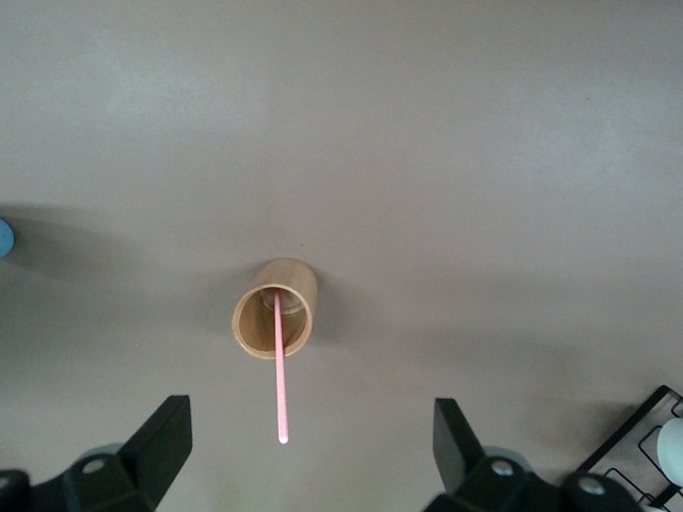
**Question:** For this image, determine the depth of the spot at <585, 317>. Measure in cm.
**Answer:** 55.0

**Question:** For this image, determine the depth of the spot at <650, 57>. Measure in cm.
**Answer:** 48.1

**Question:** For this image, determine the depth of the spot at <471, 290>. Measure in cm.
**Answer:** 54.1

